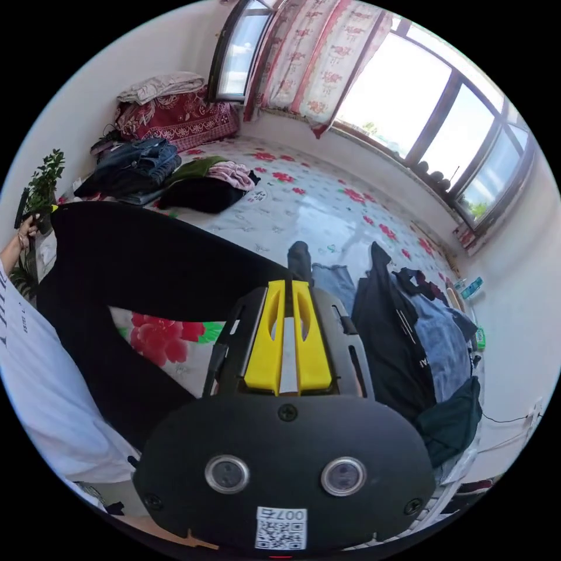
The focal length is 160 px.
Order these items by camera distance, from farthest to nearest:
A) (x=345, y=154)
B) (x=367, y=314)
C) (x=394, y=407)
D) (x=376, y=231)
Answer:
1. (x=345, y=154)
2. (x=376, y=231)
3. (x=367, y=314)
4. (x=394, y=407)

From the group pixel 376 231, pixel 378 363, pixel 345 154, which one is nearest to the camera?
pixel 378 363

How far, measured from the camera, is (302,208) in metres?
0.790

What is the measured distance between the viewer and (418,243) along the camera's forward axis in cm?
106.9

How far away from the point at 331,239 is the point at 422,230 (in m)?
1.471

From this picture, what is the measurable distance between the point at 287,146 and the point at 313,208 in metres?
1.086

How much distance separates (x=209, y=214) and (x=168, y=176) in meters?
0.327

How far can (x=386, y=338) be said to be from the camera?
0.441 meters

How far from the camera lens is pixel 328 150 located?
1.183 meters

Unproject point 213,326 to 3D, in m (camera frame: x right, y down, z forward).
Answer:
(-0.175, 0.107, 0.397)

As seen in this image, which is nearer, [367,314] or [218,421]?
[218,421]

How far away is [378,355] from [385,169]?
1604 millimetres

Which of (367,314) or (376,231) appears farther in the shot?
(376,231)

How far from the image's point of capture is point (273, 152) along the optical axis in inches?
47.26

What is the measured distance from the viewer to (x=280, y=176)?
3.118 feet

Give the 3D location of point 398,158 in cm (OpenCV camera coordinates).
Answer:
(113.1, -121.4, 102.6)

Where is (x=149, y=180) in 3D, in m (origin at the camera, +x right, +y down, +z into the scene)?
(-0.566, -0.456, 0.481)

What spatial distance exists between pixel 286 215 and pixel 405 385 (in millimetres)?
789

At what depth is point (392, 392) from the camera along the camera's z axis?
1.056ft

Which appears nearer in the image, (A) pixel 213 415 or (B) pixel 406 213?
(A) pixel 213 415

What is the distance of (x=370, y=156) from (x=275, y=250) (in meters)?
1.412

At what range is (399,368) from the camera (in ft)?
1.185

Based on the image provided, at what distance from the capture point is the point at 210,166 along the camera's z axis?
474 mm
